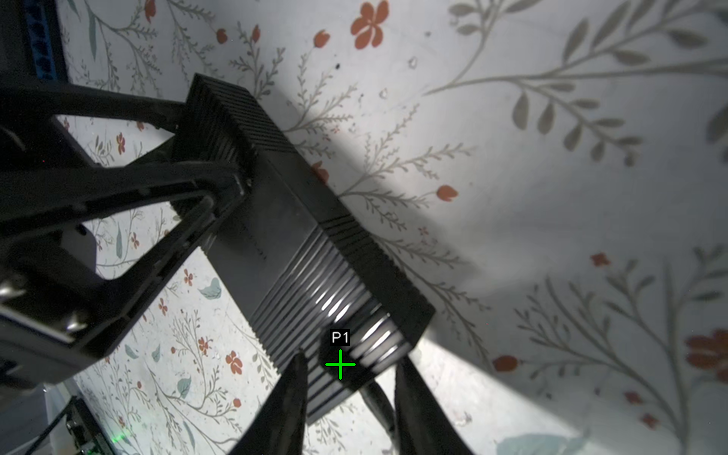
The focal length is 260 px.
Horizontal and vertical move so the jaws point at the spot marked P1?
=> 0.003 m left; 0.000 m up
